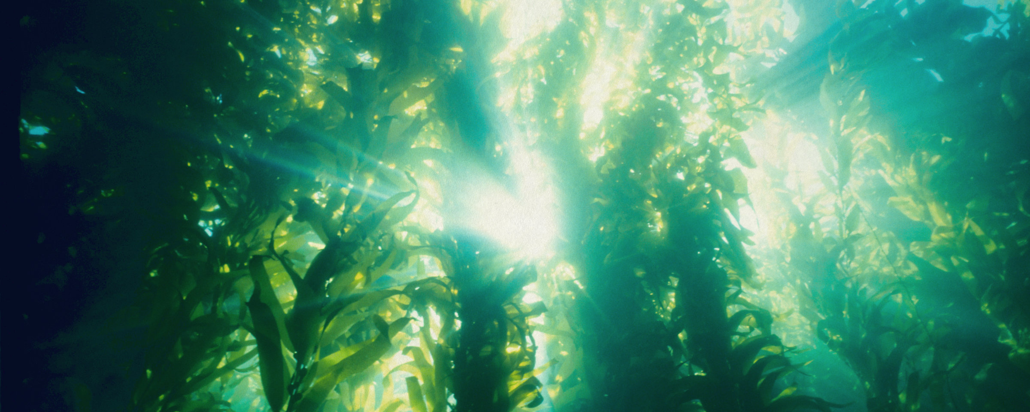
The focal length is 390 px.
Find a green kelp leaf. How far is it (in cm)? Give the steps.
Pixel: (269, 297)
Opposite edges: (252, 258), (292, 351)
Size in pixels = √((292 − 252)² + (351 − 258)²) = 101 px
Real size ≈ 30.0 cm
Depth = focal length × real size ÷ size in pixels = 390 × 30.0 ÷ 101 = 115.8 cm
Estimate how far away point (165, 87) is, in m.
1.529
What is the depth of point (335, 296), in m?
1.187
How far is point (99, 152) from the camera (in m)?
1.600
